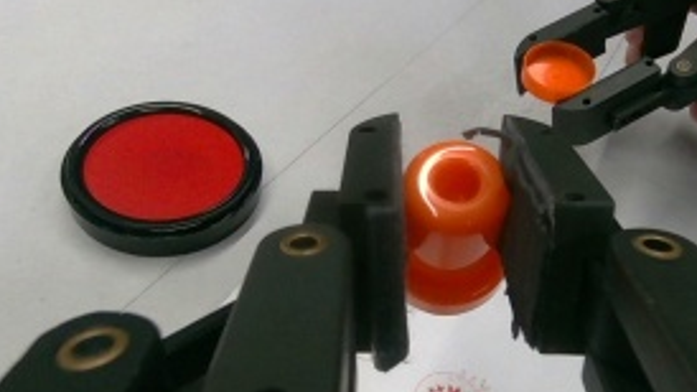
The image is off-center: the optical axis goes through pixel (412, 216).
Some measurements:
**Tell me the coordinates of the stamp in the camera's frame of reference, where the axes are x right, y down, z forward, in meters.**
(0.008, 0.001, 0.102)

